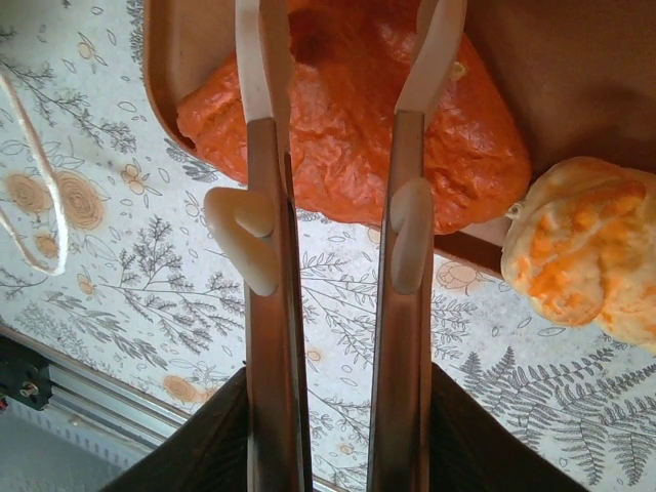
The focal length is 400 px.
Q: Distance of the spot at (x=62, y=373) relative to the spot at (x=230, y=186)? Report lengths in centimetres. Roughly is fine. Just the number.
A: 27
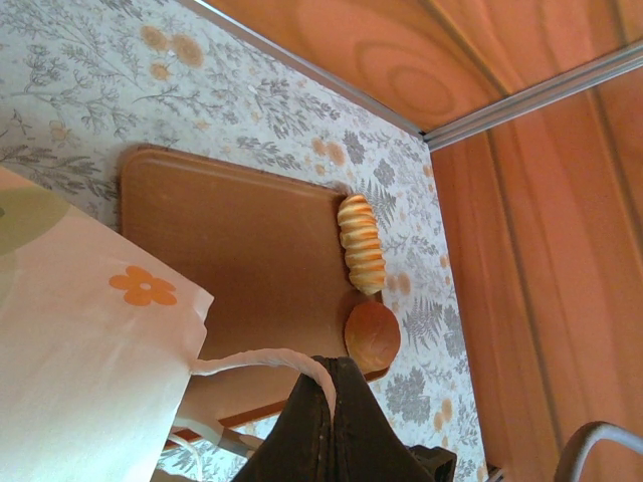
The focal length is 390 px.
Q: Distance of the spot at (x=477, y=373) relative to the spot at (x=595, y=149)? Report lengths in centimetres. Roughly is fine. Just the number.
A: 50
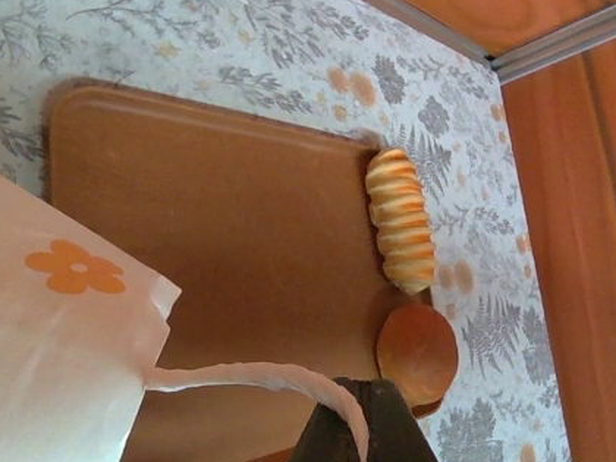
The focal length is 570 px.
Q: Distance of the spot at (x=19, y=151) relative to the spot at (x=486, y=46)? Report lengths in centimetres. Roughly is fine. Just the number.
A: 75
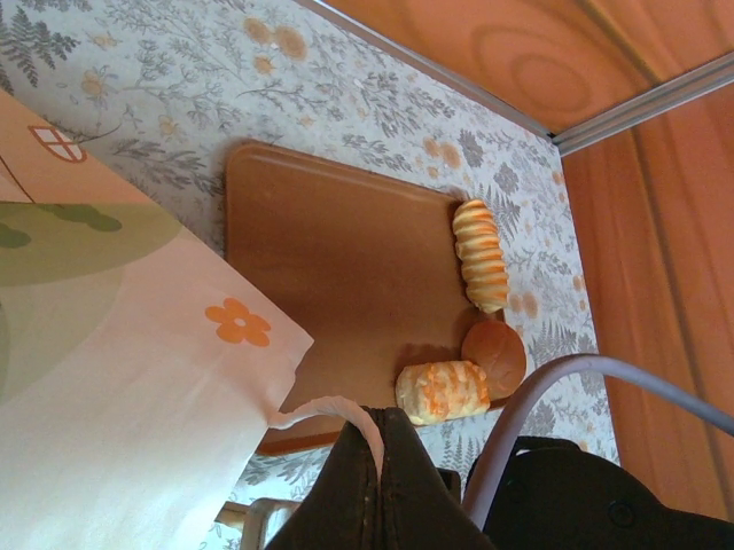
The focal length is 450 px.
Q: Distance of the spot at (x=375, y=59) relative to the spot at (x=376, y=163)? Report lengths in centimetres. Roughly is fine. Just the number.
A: 15
